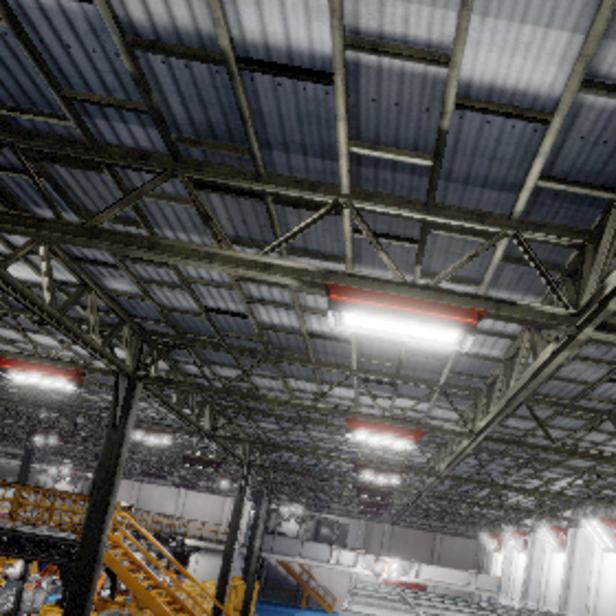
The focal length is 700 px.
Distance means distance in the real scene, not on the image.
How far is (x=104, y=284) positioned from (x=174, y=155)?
5.85m

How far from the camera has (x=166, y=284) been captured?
1282cm

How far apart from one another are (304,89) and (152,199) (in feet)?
11.1

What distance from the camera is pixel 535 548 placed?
3665 cm

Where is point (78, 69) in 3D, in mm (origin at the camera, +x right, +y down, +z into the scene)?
(-2079, -2095, 7524)

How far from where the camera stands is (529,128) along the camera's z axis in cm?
662

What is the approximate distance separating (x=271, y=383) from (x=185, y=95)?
12081 mm

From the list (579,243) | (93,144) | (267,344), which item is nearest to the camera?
(579,243)

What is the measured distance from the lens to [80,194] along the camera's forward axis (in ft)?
33.5

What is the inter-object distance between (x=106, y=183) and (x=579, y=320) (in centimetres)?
604

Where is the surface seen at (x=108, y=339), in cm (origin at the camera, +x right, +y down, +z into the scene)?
(-381, 78, 1447)

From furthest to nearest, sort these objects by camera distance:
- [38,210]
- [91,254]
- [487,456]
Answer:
1. [487,456]
2. [91,254]
3. [38,210]

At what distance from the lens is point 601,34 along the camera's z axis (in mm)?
5344

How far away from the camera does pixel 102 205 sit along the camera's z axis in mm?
10371

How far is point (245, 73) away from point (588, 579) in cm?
2684

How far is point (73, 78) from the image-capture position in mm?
7680

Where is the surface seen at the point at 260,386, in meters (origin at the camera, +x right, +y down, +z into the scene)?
(-1.22, 2.26, 19.40)

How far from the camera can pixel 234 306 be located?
43.7 feet

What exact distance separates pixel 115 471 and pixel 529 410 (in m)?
8.93

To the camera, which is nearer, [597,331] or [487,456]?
[597,331]

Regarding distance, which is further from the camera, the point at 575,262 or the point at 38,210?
the point at 38,210

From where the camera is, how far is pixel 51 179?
32.2 feet
